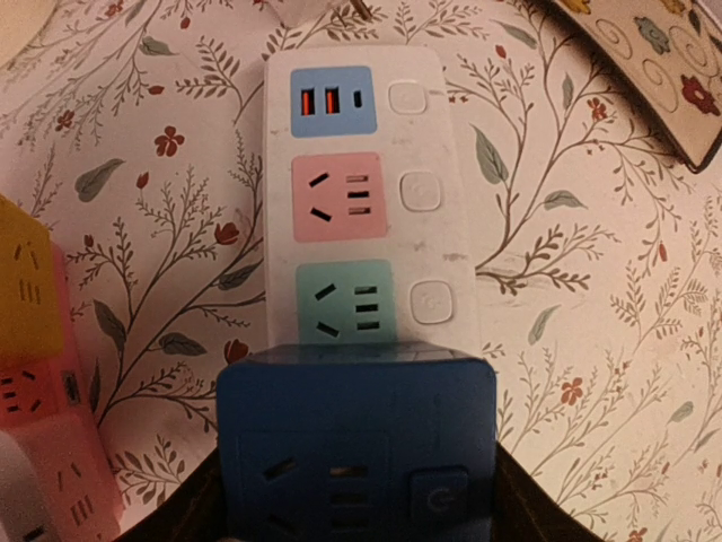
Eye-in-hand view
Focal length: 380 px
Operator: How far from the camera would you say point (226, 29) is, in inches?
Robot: I'd say 7.2 inches.
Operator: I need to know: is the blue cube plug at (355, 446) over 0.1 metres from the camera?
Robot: Nope
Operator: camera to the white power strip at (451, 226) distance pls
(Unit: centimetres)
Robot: It's about 13.9 centimetres away.
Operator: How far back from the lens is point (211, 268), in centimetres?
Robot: Around 16.4 centimetres.
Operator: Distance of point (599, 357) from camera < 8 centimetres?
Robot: Nope
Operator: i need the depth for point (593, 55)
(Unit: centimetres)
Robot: I'd say 19.6 centimetres.
